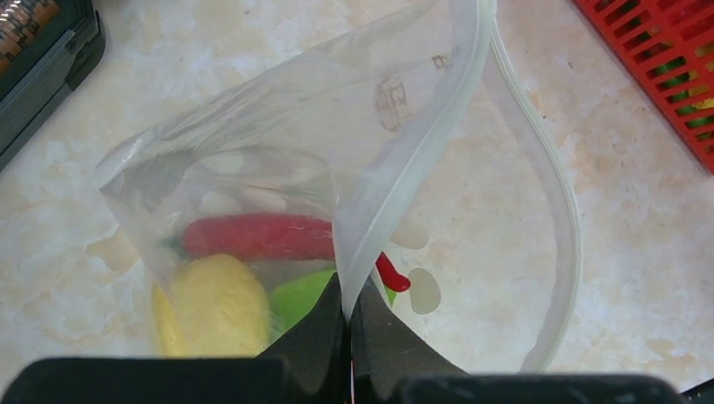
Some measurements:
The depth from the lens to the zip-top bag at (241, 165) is 13 in.
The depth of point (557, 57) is 17 in.
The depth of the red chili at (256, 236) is 12 in.
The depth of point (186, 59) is 14 in.
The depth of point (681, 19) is 14 in.
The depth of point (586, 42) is 17 in.
